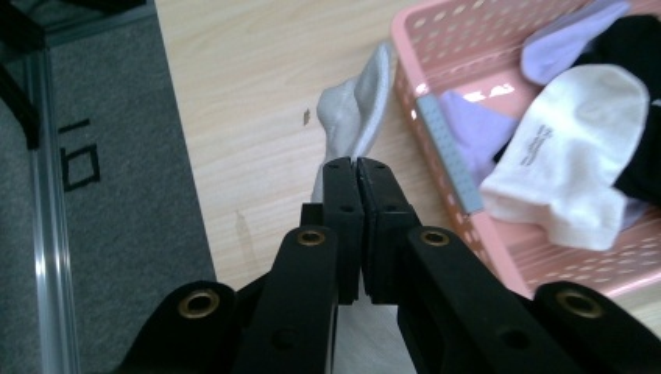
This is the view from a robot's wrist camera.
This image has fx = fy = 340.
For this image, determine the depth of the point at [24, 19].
approx. 1065 millimeters
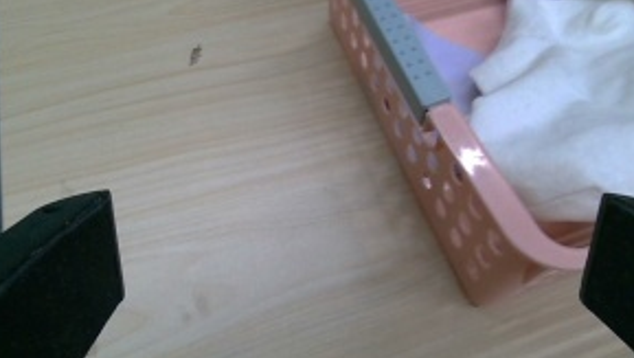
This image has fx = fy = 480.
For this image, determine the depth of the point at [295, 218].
approx. 233 millimeters
